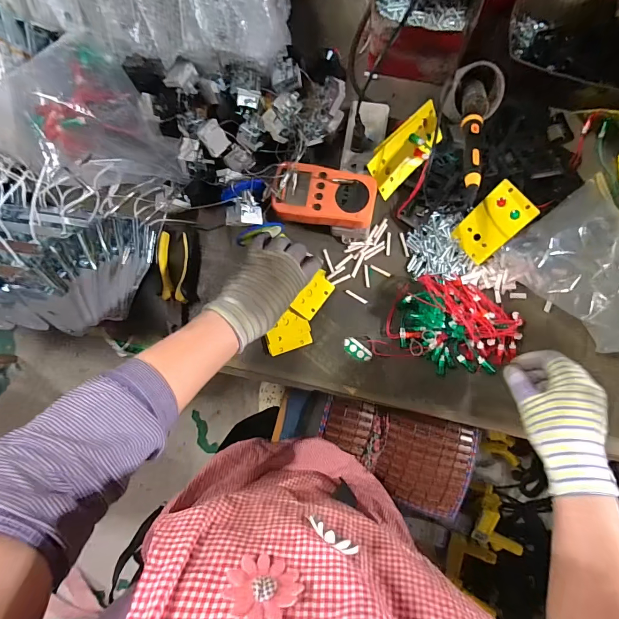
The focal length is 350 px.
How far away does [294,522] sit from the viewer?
0.759ft

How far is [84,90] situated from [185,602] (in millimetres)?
563

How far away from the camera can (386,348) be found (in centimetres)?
47.9

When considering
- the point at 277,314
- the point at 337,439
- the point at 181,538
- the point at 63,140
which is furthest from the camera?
the point at 337,439

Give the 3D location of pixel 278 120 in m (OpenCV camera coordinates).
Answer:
(-0.038, -0.241, 0.469)

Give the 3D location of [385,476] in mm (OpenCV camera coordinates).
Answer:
(160, 350, 712)

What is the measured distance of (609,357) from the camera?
461 mm

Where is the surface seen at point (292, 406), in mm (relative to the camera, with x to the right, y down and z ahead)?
(-35, 213, 762)

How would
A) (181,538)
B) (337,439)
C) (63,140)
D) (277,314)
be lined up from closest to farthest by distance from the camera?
(181,538)
(277,314)
(63,140)
(337,439)

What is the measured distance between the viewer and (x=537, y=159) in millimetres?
470

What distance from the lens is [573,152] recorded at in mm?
489

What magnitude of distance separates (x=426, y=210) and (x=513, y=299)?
0.174m

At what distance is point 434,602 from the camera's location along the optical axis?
0.675ft

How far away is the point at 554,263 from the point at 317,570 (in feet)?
1.586

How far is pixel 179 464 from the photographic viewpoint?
47.68 inches

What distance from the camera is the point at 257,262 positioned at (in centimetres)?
42.1

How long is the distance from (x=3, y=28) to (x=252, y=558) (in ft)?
1.982

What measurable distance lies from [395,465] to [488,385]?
326 mm

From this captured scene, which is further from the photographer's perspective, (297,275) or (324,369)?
(324,369)

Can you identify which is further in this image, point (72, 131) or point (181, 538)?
point (72, 131)

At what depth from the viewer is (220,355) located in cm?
35.8

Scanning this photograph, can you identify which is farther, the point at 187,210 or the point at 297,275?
the point at 187,210

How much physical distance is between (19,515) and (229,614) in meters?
0.147
